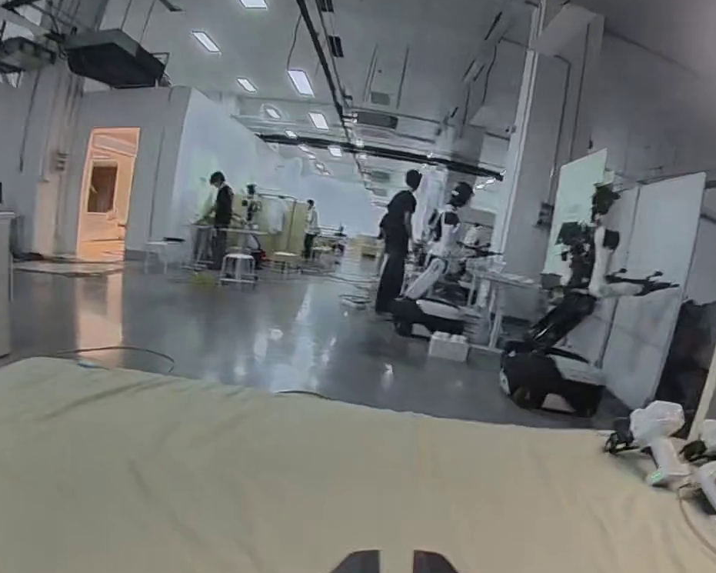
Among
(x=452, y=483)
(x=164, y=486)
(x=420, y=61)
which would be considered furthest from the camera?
(x=420, y=61)

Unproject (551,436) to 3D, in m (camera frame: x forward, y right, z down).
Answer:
(0.957, 0.479, 0.360)

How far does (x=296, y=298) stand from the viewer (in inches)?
206.34

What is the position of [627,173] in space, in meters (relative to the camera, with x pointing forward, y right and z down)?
(6.147, 4.296, -2.049)

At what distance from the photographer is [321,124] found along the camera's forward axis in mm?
7520

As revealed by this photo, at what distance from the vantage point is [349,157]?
7239mm

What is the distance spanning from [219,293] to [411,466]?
182.54 inches

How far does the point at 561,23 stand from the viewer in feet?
12.004

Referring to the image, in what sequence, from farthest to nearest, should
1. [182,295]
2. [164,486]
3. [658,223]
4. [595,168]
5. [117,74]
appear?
1. [117,74]
2. [182,295]
3. [595,168]
4. [658,223]
5. [164,486]

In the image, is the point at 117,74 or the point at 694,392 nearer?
the point at 694,392

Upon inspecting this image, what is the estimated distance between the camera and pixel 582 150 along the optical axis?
5.556m

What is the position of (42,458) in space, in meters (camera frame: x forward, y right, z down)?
(0.561, -0.528, 0.248)

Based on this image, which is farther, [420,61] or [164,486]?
[420,61]

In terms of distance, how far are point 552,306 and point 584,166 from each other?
1.935m

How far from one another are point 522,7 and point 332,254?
483.4 cm

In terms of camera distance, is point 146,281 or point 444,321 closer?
point 444,321

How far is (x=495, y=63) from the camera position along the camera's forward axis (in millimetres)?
6334

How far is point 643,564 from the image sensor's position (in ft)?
1.524

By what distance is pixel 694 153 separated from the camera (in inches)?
235.11

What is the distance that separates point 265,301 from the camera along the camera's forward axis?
192.22 inches

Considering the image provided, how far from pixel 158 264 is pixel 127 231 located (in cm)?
98.3

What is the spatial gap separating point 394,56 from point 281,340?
5.995 meters

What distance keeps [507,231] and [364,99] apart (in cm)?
397.2
